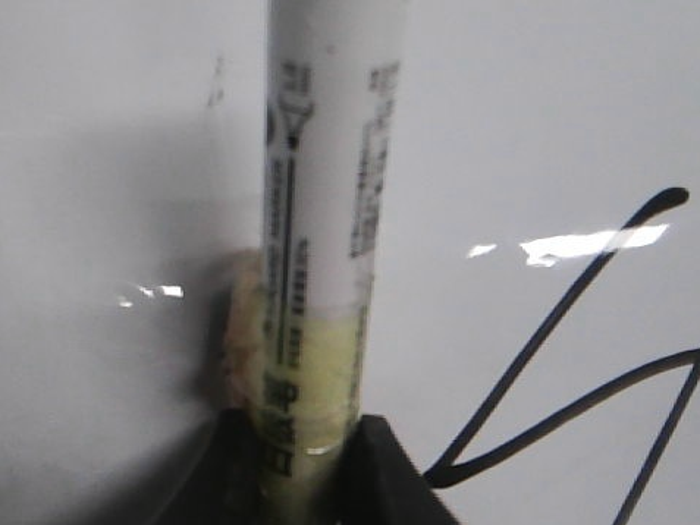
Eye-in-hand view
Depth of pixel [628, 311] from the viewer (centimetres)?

Approx. 16.2cm.

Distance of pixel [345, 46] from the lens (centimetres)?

Approx. 7.7cm.

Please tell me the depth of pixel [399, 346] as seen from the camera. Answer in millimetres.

Approx. 141mm.

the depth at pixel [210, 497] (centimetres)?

Approx. 8.5cm.

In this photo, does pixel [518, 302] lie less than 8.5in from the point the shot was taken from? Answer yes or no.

Yes.

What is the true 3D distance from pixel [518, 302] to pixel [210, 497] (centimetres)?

Approx. 8.5cm.

